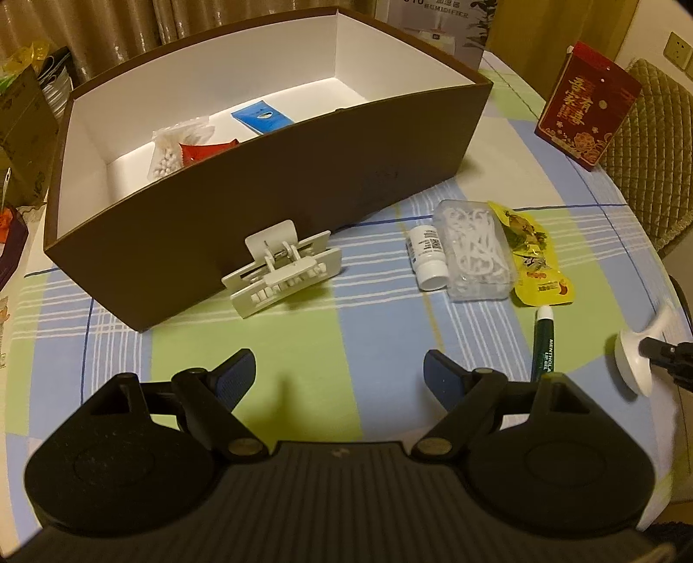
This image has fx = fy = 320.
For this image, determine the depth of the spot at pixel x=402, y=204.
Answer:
29.2 cm.
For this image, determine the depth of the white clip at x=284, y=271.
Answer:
20.4 cm.
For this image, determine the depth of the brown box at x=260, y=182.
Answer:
17.7 cm.
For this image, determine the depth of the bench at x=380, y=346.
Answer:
22.5 cm.
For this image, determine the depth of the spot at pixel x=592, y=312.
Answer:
24.3 cm.
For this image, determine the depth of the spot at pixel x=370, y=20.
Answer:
28.5 cm.
